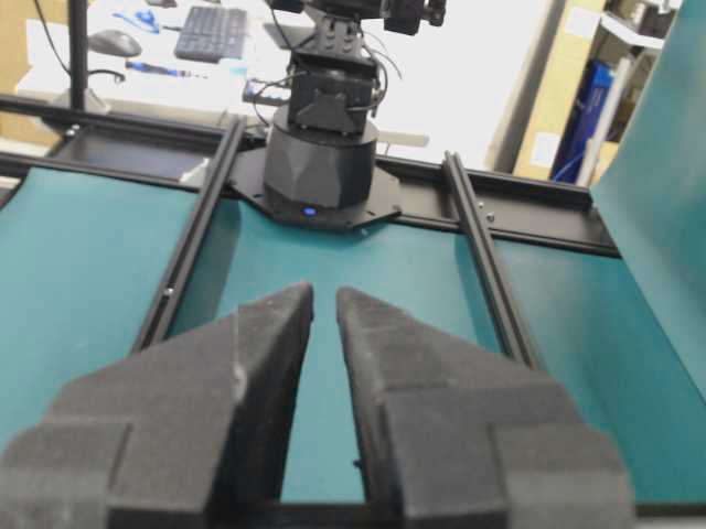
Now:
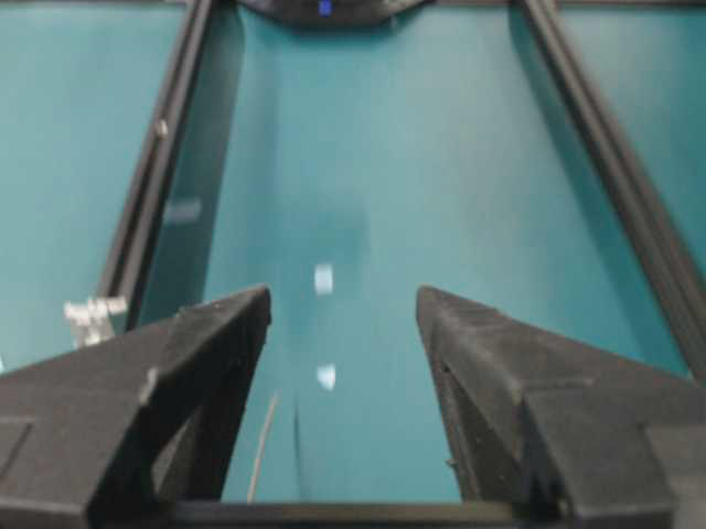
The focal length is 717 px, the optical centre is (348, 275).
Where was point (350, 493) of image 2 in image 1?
out of view
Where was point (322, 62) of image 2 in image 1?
[303, 254]
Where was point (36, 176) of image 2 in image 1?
[57, 313]
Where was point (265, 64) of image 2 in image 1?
[256, 249]
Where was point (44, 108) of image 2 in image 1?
[69, 259]
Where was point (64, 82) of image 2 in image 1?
[88, 241]
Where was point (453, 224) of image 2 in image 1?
hidden
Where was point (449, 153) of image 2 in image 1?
hidden
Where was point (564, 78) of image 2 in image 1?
[493, 293]
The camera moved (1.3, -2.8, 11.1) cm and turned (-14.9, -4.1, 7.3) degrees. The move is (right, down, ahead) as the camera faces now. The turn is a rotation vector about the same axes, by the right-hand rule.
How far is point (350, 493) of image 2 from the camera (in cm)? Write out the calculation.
Same point in image 1: out of view, so can't triangulate
Estimated depth ≈ 33.4 cm
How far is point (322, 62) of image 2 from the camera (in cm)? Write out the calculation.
Same point in image 1: (303, 254)
Lens distortion: small
Without the rotation = (303, 254) rotated by (14.9, 4.1, -7.3) degrees = (339, 65)
Disparity in x = 339 - 322 = 17 px
Pixels from centre = 339 - 348 = -9 px
Depth = (focal length * move right - pixels from centre * move ahead) / disparity = (717 * 1.3 - (-9) * 11.1) / 17 = (932.1 - (-99.9)) / 17 = 1032 / 17 = 60.7 cm
